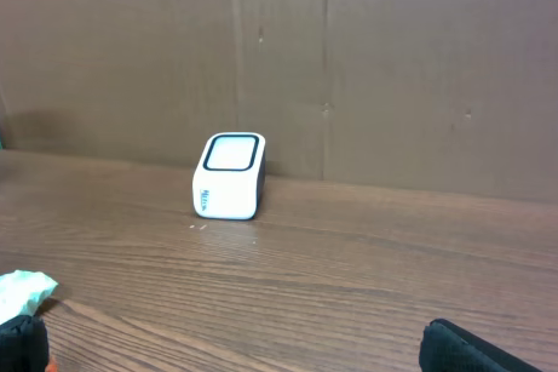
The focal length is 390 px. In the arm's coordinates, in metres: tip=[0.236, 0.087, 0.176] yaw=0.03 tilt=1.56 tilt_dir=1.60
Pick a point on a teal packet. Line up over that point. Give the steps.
Teal packet: pixel (11, 297)
Going straight down, the gripper lands: below the image
Offset right in the image ≈ -0.225 m
Offset up in the image ≈ 0.222 m
Image right, in the arm's axes = (cos(yaw), sin(yaw)) = (cos(0.03), sin(0.03)) = (1.000, 0.030)
Image up, in the arm's axes = (-sin(yaw), cos(yaw)) = (-0.030, 1.000)
Move = offset right * image right + offset up * image up = -0.225 * (1.000, 0.030) + 0.222 * (-0.030, 1.000) = (-0.232, 0.215) m
Goal = tip + move = (0.236, 0.087) + (-0.232, 0.215) = (0.004, 0.302) m
Length of the move = sqrt((-0.232)^2 + 0.215^2) = 0.316 m
Lined up before moving (within 0.02 m)? 0.316 >= 0.02, so no
